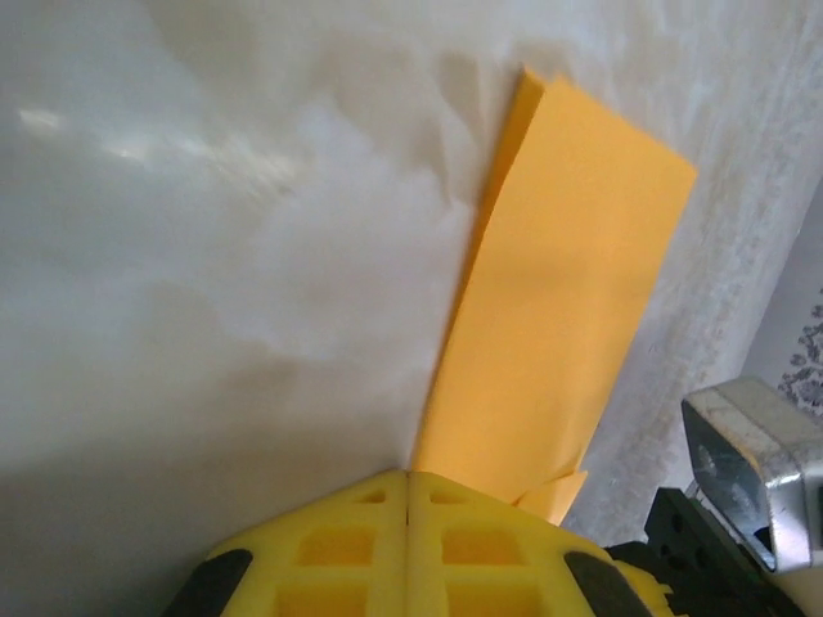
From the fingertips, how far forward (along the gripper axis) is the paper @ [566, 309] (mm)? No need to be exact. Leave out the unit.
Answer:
41
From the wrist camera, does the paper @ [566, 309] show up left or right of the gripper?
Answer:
right
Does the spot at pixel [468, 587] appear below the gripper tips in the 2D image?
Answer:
yes
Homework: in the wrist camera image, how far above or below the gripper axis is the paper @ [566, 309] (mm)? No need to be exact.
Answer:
19 up
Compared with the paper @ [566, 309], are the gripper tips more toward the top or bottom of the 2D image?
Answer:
bottom
